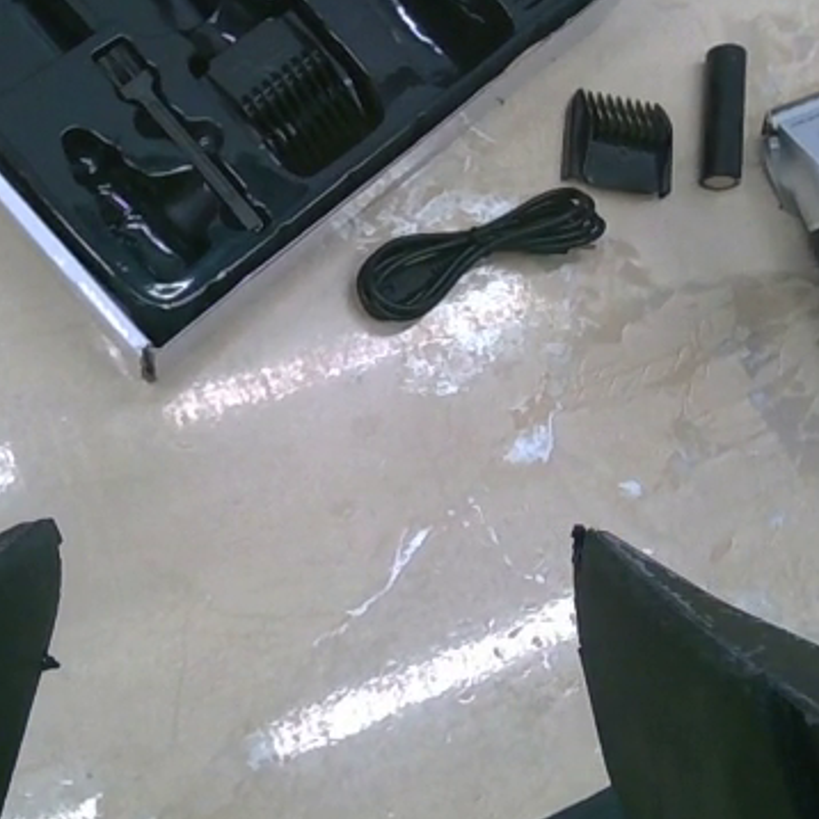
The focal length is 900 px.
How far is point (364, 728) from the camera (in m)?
0.347
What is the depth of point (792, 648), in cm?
9.3
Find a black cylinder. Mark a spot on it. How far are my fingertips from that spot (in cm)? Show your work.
Where the fingertips would meet: at (313, 539), depth ≈ 14.8 cm
Black cylinder: at (726, 69), depth ≈ 40.9 cm
Forward = object depth - fingertip depth = 40.9 - 14.8 = 26.1 cm
Right of the fingertips ≈ 17.6 cm
Down from the fingertips ≈ -17.3 cm
Distance = √(forward² + right² + down²) = √(26.1² + 17.6² + (-17.3)²) = 35.9 cm
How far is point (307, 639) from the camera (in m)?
0.348
